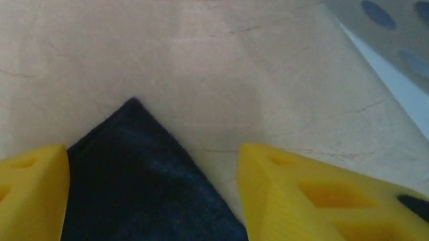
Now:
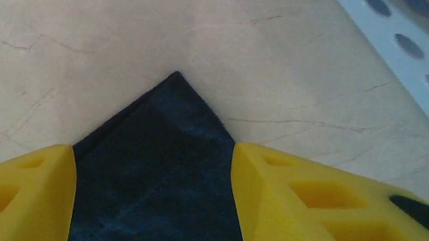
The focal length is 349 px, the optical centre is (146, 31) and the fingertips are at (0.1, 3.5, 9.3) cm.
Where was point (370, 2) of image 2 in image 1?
[369, 12]
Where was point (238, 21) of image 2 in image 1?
[210, 34]
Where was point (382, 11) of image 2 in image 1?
[384, 24]
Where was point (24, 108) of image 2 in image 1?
out of view
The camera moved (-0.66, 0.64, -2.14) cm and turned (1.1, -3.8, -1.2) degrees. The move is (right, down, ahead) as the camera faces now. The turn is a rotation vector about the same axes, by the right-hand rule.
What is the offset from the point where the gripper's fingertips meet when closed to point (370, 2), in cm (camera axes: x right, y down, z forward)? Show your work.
Same point in image 1: (369, 12)
Lens distortion: small
With the camera's turn undone = (369, 12) rotated by (-1.1, 3.8, 1.2) degrees = (403, 23)
Shift in x = 403 − 370 = 33 px
Pixels from centre = 403 − 146 = 257 px
Depth = (focal length × move right − pixels from centre × move ahead) / shift = (349 × (-0.66) − 257 × (-2.14)) / 33 = (-230.34 − (-549.98)) / 33 = 319.64 / 33 = 9.7 cm
Right of the camera = (x − centre x) × depth / focal length = (370 − 146) × 9.7 / 349 = 6.2 cm
Down from the camera = (y − centre y) × depth / focal length = (2 − 31) × 9.7 / 349 = -0.8 cm
Offset = (right, down, depth) − fingertips = (6.2, -0.8, 9.7) − (0.1, 3.5, 9.3) = (6.1, -4.3, 0.4) cm
Would closing now pinch that exact spot? no
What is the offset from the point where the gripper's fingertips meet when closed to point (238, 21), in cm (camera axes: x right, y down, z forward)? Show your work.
Same point in image 1: (210, 34)
Lens distortion: small
With the camera's turn undone = (210, 34) rotated by (-1.1, 3.8, 1.2) degrees = (234, 42)
Shift in y = 42 − 21 = 21 px
Pixels from centre = 42 − 31 = 11 px
Depth = (focal length × move down − pixels from centre × move ahead) / shift = (349 × 0.64 − 11 × (-2.14)) / 21 = (223.36 − (-23.54)) / 21 = 246.9 / 21 = 11.8 cm
Right of the camera = (x − centre x) × depth / focal length = (238 − 146) × 11.8 / 349 = 3.1 cm
Down from the camera = (y − centre y) × depth / focal length = (21 − 31) × 11.8 / 349 = -0.3 cm
Offset = (right, down, depth) − fingertips = (3.1, -0.3, 11.8) − (0.1, 3.5, 9.3) = (3.0, -3.8, 2.5) cm
Would closing now pinch that exact spot? no
